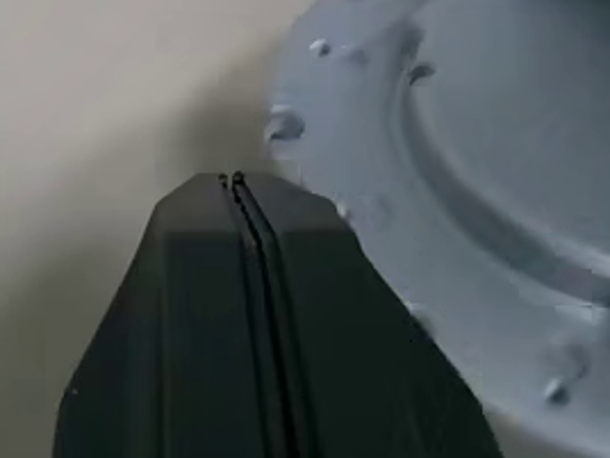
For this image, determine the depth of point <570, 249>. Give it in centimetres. 11.5 centimetres
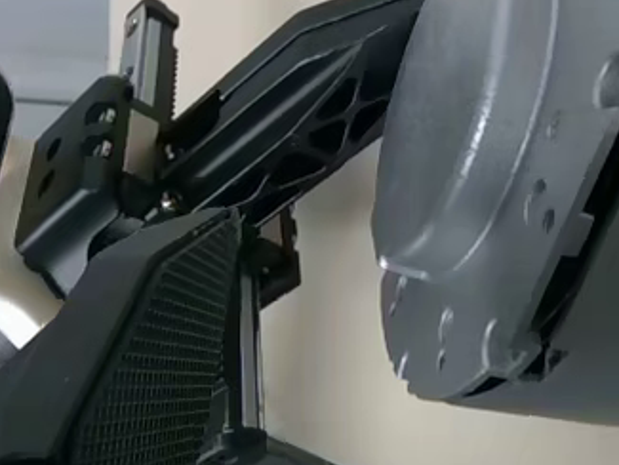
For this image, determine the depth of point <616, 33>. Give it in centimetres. 7.5 centimetres
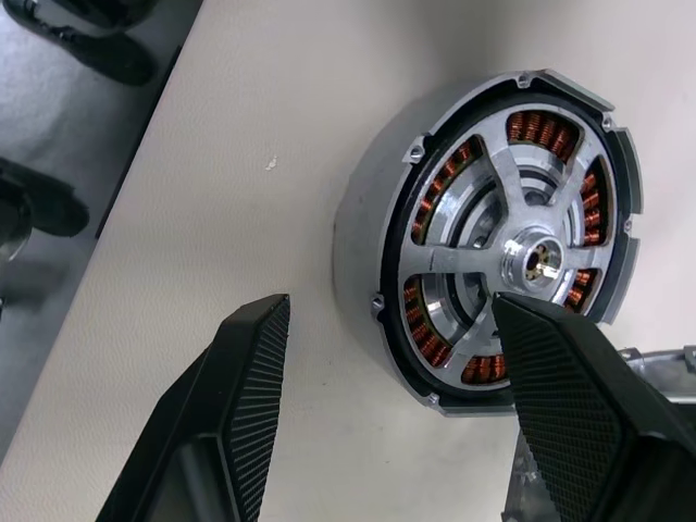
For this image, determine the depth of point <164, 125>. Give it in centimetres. 10.4 centimetres
